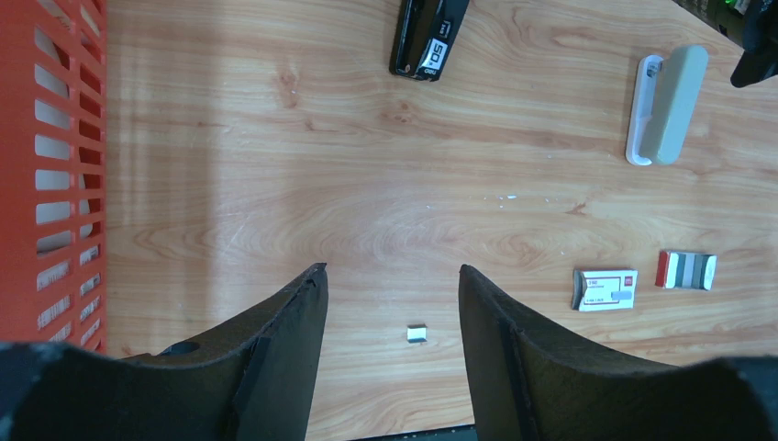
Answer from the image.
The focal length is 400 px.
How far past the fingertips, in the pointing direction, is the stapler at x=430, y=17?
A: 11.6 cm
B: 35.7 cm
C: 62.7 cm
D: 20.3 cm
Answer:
D
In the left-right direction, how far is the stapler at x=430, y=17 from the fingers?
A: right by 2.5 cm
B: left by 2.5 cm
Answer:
A
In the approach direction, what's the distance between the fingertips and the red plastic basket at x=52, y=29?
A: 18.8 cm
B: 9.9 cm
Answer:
B
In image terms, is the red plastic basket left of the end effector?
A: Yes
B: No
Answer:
A
